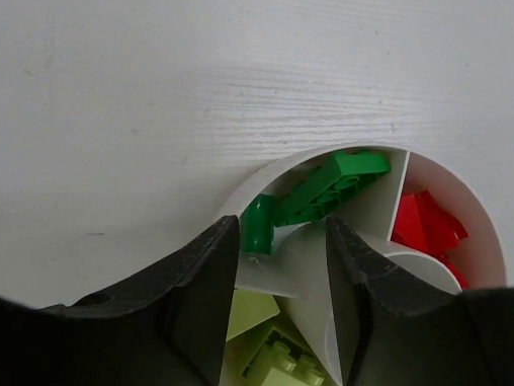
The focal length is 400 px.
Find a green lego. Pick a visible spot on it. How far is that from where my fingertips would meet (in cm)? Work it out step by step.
Where the fingertips would meet: pixel (279, 225), depth ≈ 14.9 cm
Green lego: pixel (345, 175), depth ≈ 16.7 cm
Ahead = object depth − fingertip depth = 16.7 − 14.9 = 1.8 cm
Right of the fingertips ≈ 2.7 cm
Down from the fingertips ≈ -1.9 cm
Straight-line distance = √(ahead² + right² + down²) = √(1.8² + 2.7² + (-1.9)²) = 3.8 cm
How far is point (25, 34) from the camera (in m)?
0.218
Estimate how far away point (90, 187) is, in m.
0.229
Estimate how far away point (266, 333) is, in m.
0.187
